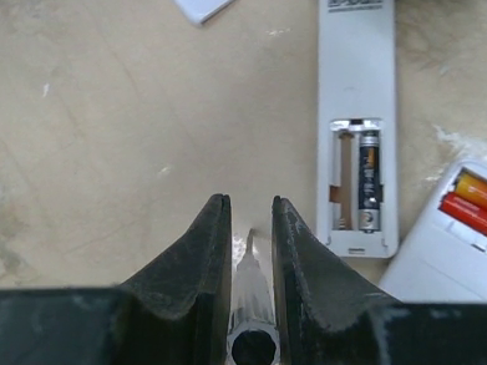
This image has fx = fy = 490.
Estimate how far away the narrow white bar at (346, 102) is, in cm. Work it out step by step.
Physical size: about 3.5 cm
Edge pixels: (318, 102), (396, 102)
Size in the image = 396 - 318 = 78 px
Distance = focal length * physical size / size in the image = 490 * 3.5 / 78 = 22.0 cm
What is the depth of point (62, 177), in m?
0.29
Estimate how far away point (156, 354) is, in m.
0.05
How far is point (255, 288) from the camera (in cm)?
12.8
